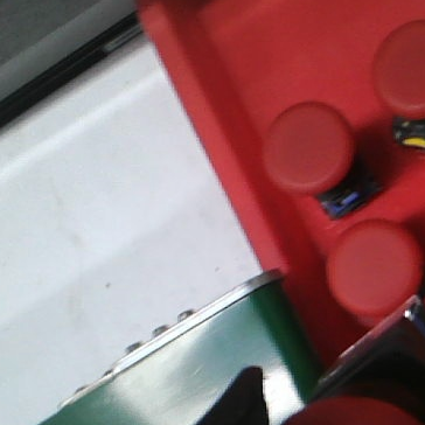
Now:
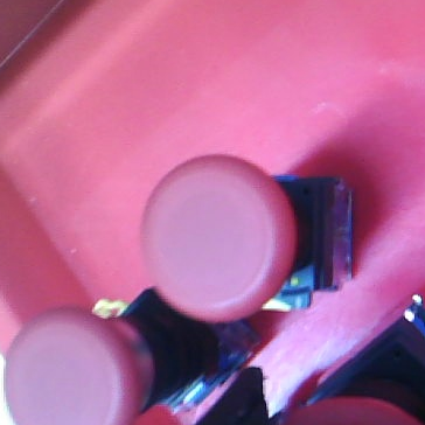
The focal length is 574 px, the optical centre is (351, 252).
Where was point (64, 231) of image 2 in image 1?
[252, 96]
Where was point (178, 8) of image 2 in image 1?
out of view
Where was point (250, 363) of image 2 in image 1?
[373, 202]
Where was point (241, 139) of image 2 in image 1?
hidden
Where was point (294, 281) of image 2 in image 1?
out of view
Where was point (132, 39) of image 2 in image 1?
out of view
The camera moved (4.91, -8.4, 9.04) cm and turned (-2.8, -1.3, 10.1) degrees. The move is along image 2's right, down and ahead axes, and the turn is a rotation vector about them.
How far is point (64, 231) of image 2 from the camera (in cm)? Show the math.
Match in image 1: (252, 96)
Lens distortion: small
Without the rotation = (252, 96) rotated by (2.8, 1.3, -10.1) degrees = (236, 85)
Parallax in x = 236 - 64 = 172 px
Pixels from centre = 236 - 351 = -115 px
Depth = (focal length * move right - pixels from centre * move ahead) / parallax = (574 * 4.91 - (-115) * 9.04) / 172 = (2818.34 - (-1039.6)) / 172 = 3857.94 / 172 = 22.4 cm
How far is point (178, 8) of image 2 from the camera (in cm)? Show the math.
Match in image 1: out of view, so can't triangulate
Depth ≈ 21.4 cm
